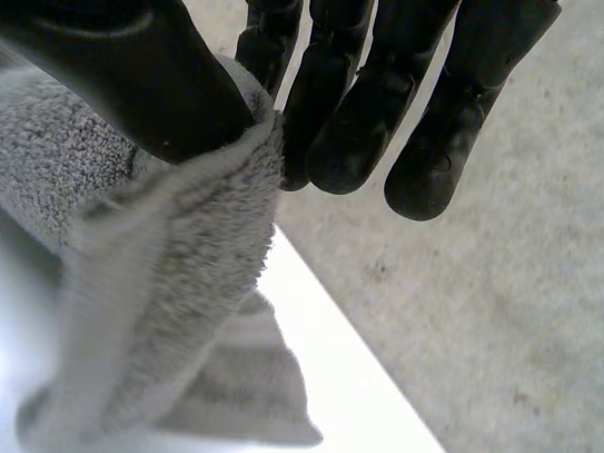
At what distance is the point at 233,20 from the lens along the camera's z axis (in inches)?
26.38

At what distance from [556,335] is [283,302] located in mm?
291

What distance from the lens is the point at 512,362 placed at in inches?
19.18

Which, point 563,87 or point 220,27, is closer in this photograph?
point 563,87

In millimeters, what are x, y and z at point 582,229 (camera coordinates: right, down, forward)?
(290, 3, 464)

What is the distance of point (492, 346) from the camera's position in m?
0.496

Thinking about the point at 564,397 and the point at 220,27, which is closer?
the point at 564,397

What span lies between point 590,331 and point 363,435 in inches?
10.08

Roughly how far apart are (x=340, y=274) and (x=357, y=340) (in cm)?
8.5

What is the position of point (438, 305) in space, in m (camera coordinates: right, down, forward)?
(0.161, 0.093, 0.523)

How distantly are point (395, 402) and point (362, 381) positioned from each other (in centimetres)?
5.5

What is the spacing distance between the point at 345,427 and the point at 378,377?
0.412 ft

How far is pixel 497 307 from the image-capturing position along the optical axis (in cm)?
49.6

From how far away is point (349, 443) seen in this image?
1.294 feet

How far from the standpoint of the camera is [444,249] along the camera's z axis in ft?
1.715

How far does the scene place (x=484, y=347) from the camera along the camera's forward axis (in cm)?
50.0

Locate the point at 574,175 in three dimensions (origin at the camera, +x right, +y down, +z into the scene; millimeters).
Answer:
(286, -54, 469)

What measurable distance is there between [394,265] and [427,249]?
45 mm

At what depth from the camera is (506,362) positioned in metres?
0.490

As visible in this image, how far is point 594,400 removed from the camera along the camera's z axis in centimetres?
45.4
